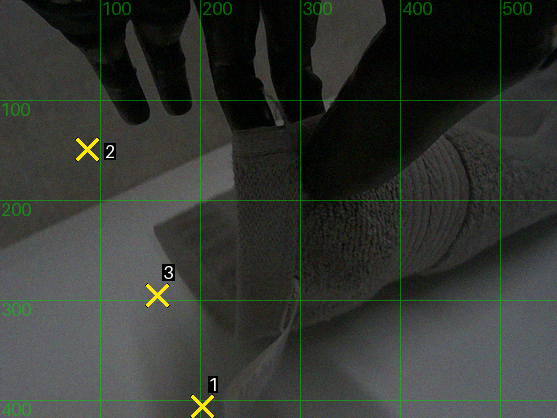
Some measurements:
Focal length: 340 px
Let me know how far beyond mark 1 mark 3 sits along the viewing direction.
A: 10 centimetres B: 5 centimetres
A: 10 centimetres
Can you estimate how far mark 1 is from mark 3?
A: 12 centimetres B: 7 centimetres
A: 12 centimetres
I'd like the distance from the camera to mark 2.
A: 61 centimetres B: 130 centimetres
A: 61 centimetres
